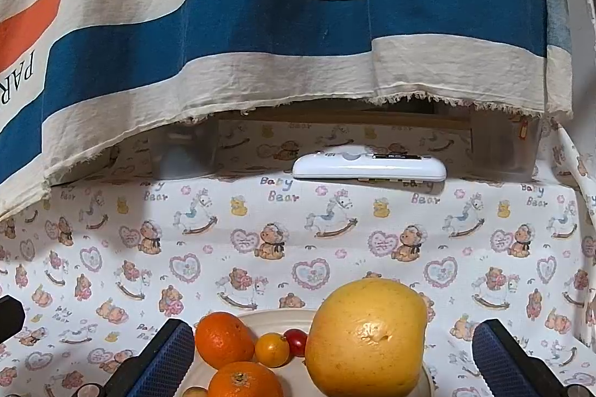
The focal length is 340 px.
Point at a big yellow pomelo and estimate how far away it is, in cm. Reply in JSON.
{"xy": [365, 342], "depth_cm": 18.4}
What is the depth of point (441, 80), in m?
0.226
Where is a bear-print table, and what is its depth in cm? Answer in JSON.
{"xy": [389, 227], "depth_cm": 31.3}
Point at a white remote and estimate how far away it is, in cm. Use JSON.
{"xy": [370, 168], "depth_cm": 29.2}
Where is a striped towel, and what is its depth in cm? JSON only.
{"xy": [237, 19], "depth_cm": 21.5}
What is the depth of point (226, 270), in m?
0.322
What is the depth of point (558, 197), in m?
0.311
